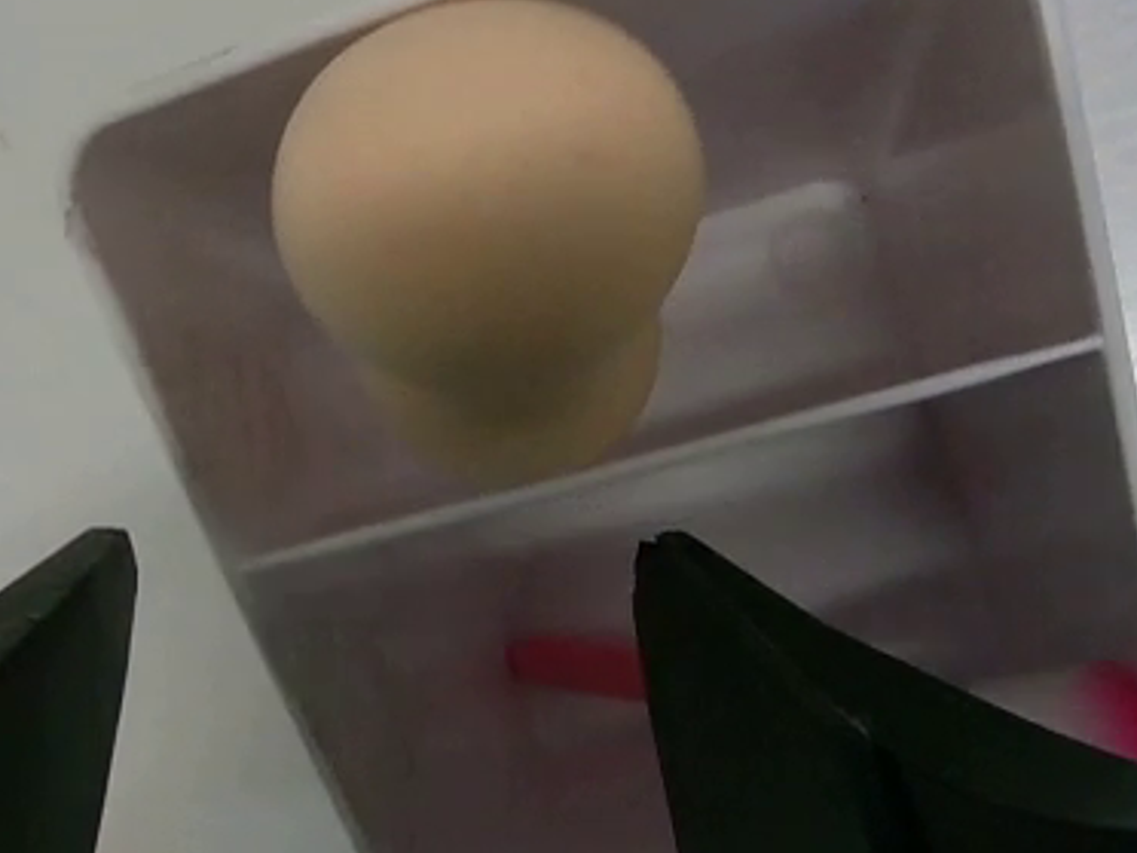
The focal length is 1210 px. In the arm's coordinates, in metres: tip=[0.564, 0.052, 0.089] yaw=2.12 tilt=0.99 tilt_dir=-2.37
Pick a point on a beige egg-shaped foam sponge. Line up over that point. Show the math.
Beige egg-shaped foam sponge: at (487, 169)
Spot straight below the gripper: (381, 556)
Gap right in the image ≈ 0.025 m
Gap up in the image ≈ 0.034 m
Image right, in the arm's axes = (cos(yaw), sin(yaw)) = (cos(2.12), sin(2.12)) = (-0.522, 0.853)
Image up, in the arm's axes = (-sin(yaw), cos(yaw)) = (-0.853, -0.522)
Move = gap right × image right + gap up × image up = 0.025 × (-0.522, 0.853) + 0.034 × (-0.853, -0.522) = (-0.042, 0.004) m
Target = tip + move = (0.564, 0.052) + (-0.042, 0.004) = (0.522, 0.056) m
Distance to move = √((-0.042)² + 0.004²) = 0.042 m
Lined up already (within 0.02 m)? 0.042 ≥ 0.02, so no
